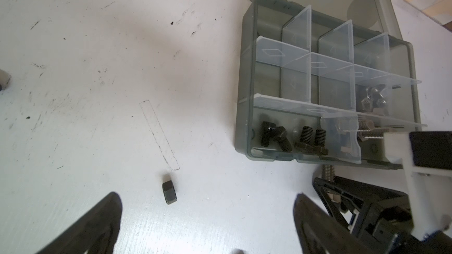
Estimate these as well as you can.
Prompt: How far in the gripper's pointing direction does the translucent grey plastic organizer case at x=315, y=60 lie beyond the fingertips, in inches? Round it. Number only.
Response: 7

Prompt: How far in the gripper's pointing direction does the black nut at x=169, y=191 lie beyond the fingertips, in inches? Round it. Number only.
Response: 3

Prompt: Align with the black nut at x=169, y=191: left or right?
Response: left

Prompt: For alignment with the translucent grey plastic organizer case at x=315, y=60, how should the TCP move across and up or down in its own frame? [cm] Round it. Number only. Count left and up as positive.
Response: (-15, 3)

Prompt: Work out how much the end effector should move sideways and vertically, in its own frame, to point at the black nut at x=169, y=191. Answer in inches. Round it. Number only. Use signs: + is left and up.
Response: (2, -3)

